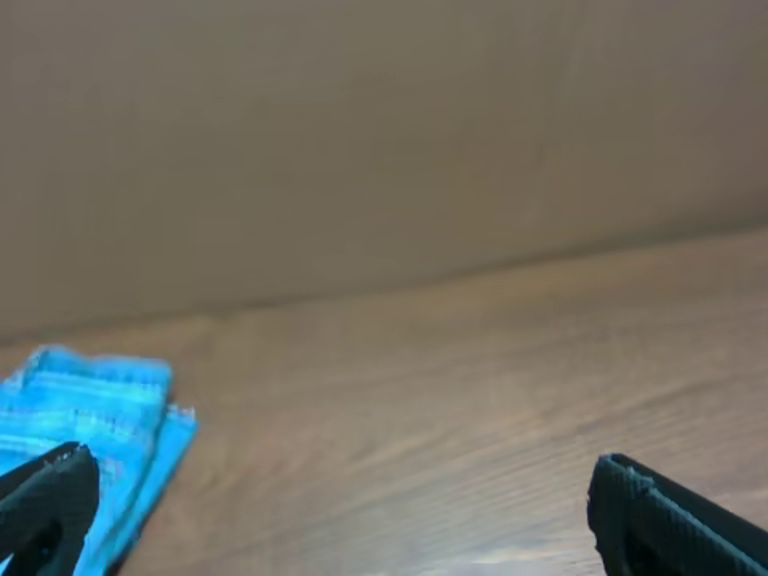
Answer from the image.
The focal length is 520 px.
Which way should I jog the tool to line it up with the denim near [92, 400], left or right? left
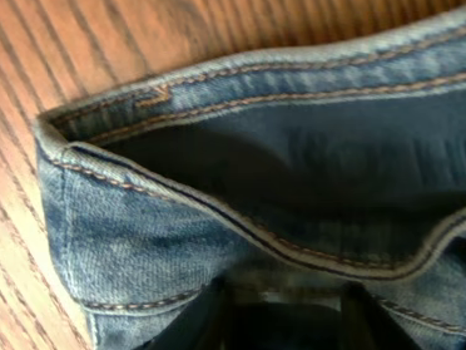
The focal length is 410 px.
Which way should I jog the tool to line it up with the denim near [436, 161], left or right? right
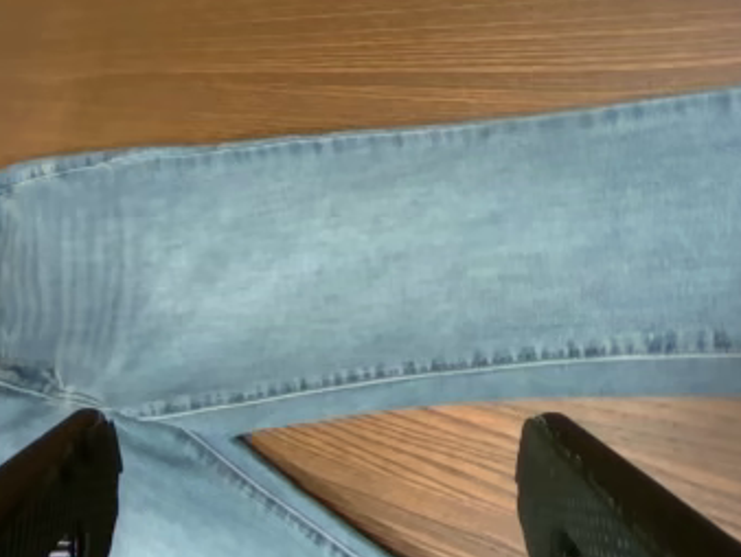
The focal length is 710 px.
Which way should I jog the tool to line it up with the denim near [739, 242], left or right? right
